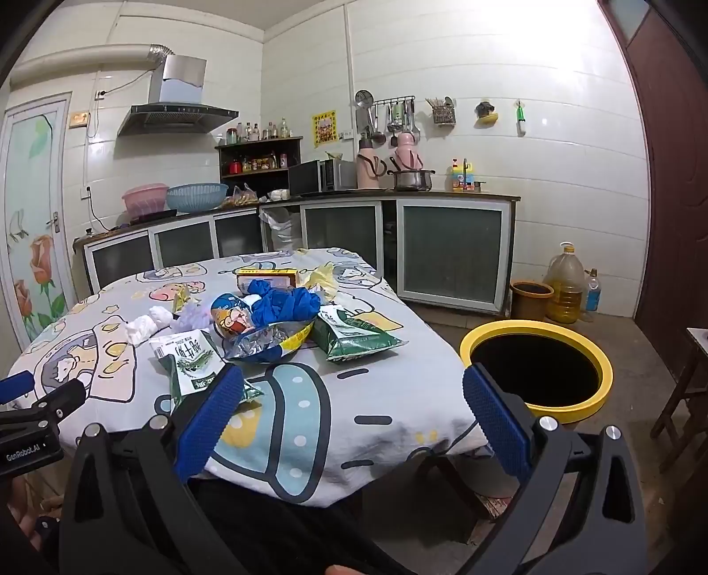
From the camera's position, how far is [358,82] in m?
1.794

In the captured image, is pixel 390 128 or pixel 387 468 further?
pixel 390 128

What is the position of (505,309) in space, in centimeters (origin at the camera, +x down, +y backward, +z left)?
(11.8, -129.6, -80.8)

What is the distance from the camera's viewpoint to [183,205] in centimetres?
155.8

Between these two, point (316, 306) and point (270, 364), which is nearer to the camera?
point (270, 364)

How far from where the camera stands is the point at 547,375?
0.416m

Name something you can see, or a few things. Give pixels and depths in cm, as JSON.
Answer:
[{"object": "oil jug", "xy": [564, 283], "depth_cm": 133.7}, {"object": "brown pot", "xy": [531, 298], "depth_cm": 119.8}, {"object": "white tissue wad", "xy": [147, 324], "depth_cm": 33.5}, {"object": "yellow-rimmed bin", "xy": [536, 368], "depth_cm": 43.5}, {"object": "flattened green-and-white milk carton", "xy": [191, 363], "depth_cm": 24.2}, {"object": "open foil snack bag", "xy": [265, 341], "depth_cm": 25.7}]

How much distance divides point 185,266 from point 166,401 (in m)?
0.762

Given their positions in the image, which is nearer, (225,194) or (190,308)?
(190,308)

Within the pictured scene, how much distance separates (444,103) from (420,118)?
243 mm

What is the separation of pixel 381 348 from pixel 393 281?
1372 millimetres

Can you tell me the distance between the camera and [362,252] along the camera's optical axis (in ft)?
5.498

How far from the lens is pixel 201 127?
1804 mm

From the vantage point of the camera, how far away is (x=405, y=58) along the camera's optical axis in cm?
153.0

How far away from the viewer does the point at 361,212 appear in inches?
62.45

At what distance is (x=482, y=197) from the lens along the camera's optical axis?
118.0cm

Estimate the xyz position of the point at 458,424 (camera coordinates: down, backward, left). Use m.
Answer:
(0.120, -0.205, -0.091)

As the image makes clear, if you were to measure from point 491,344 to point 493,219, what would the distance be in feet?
3.164
